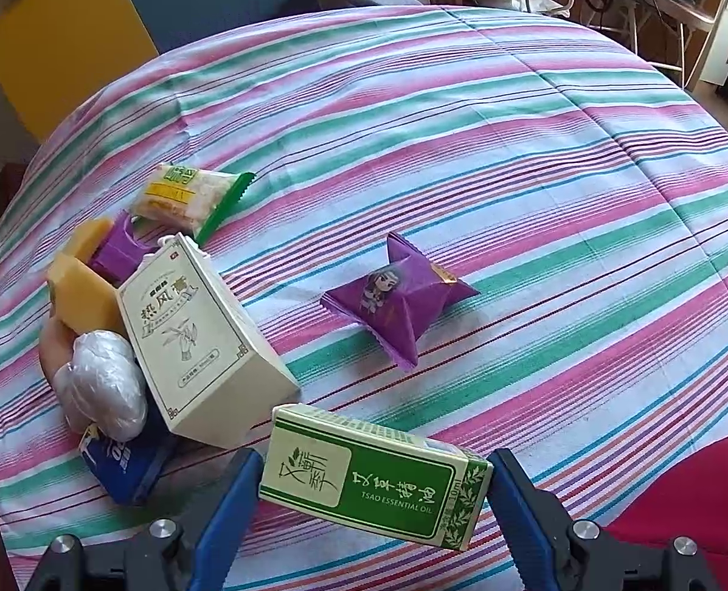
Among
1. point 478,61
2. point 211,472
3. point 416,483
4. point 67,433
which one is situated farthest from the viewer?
point 478,61

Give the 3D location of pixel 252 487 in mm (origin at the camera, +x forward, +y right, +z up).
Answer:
(96, -33, -55)

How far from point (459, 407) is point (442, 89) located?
26.4cm

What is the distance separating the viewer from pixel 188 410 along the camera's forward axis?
135mm

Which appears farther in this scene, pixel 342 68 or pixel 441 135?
pixel 342 68

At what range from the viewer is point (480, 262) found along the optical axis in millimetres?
202

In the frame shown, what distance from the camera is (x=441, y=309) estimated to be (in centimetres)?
17.5

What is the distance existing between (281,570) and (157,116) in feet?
1.361

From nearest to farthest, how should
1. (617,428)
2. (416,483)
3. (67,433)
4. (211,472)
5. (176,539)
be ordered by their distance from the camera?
1. (176,539)
2. (416,483)
3. (617,428)
4. (211,472)
5. (67,433)

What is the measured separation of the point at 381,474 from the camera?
3.99 inches

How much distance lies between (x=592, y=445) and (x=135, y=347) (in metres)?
0.225

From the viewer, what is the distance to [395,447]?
0.103 meters

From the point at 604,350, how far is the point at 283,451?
16.4 centimetres

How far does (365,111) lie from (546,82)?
175mm

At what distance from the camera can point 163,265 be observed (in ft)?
0.579

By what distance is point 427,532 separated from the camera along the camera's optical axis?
3.77 inches

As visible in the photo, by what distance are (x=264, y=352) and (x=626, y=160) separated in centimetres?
29.2

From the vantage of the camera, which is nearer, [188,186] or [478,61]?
[188,186]

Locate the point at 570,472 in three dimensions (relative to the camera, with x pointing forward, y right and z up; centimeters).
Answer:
(14.0, 9.7, -7.9)

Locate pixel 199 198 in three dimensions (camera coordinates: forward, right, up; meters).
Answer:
(0.239, -0.114, 0.071)

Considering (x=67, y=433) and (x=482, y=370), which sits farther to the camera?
(x=67, y=433)

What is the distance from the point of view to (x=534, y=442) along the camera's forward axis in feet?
0.494

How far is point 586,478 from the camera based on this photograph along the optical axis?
0.446 ft
